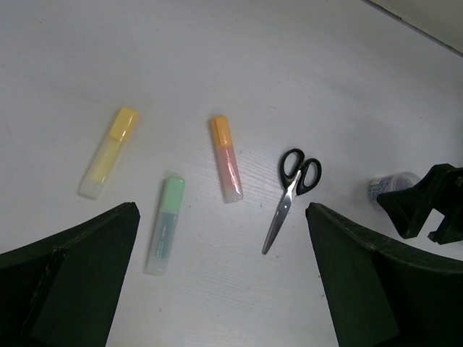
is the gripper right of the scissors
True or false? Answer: False
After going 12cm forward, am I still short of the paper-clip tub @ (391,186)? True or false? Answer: True
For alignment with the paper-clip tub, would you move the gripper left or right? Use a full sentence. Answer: The paper-clip tub is positioned to the gripper's right.
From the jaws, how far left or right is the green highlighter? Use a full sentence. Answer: The lateral shift required before the jaws line up with the green highlighter is 7.6cm left.
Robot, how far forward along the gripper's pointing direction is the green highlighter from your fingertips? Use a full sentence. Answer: The axial distance from the jaws to the green highlighter is 8.8cm.
